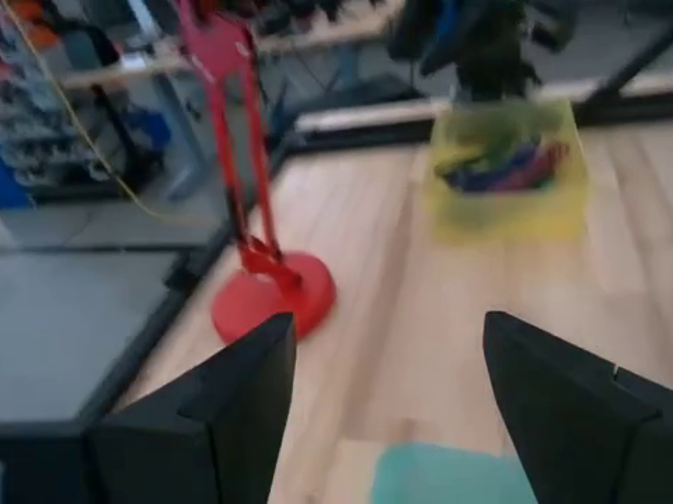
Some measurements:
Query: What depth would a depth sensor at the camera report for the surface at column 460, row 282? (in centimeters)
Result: Approximately 50 centimeters.
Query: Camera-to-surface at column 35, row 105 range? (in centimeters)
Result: Approximately 284 centimeters.
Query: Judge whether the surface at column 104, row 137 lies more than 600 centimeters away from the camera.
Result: Nope.
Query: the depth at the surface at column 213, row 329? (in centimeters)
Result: Approximately 54 centimeters.
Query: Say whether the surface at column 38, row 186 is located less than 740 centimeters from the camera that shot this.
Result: Yep.
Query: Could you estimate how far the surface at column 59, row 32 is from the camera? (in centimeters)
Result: Approximately 253 centimeters.
